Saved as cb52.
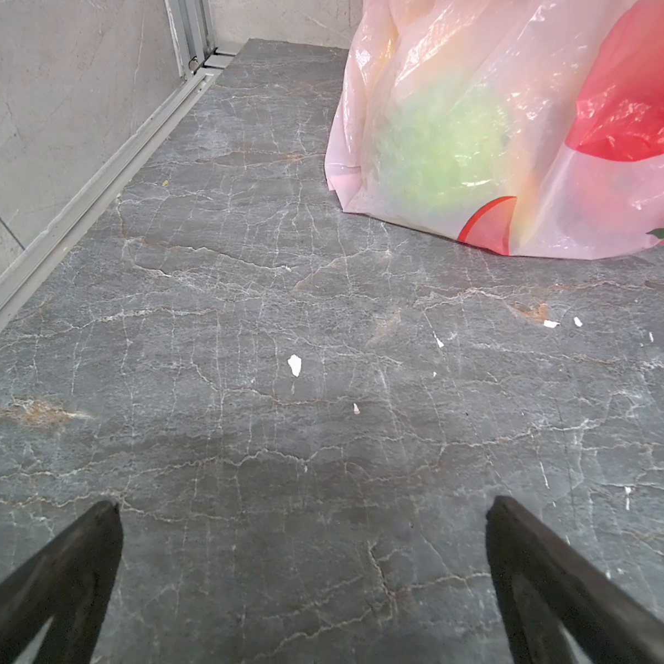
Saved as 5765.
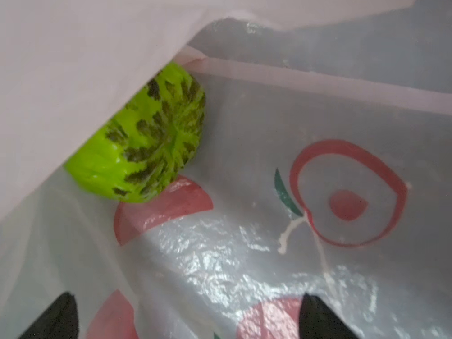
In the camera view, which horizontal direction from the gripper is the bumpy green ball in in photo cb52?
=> Right
